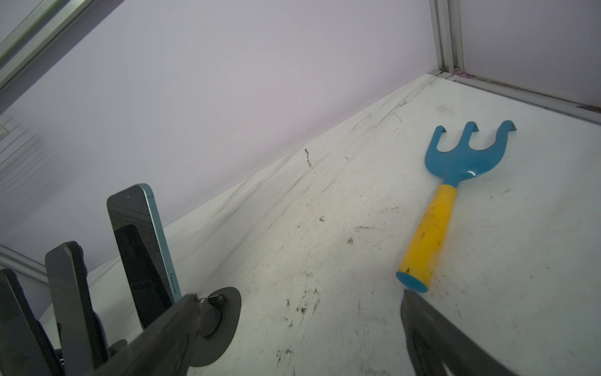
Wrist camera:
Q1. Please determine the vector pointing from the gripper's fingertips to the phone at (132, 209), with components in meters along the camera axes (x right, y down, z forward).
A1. (-0.164, -0.027, 0.114)

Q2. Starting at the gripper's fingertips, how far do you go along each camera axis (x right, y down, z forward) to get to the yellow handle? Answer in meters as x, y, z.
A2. (0.102, 0.009, 0.080)

